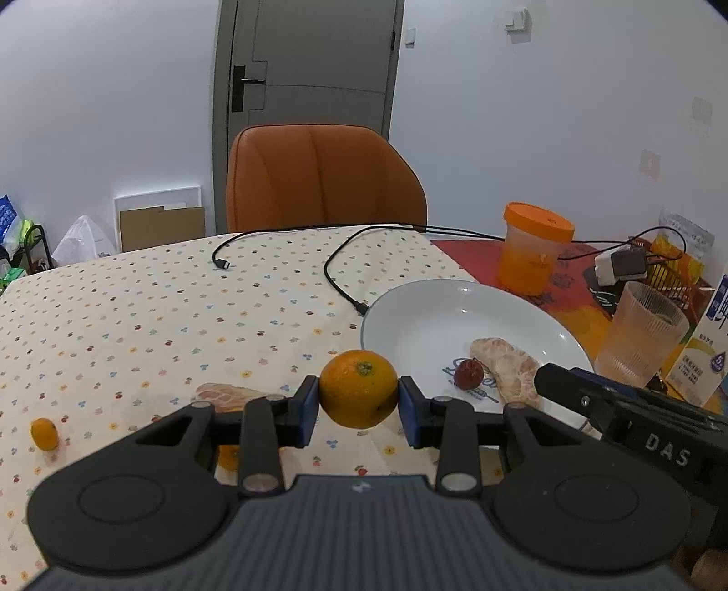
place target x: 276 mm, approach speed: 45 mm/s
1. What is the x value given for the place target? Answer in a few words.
276 mm
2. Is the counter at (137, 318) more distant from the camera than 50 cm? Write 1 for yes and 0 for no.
0
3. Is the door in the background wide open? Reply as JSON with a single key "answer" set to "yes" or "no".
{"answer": "no"}
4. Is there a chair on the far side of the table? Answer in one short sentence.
Yes, there is a chair on the far side of the table.
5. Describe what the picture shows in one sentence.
A black gripper holds an orange fruit above a table with a patterned white cover, with a white plate, cables and other items on the table and a brown chair and grey door behind it.
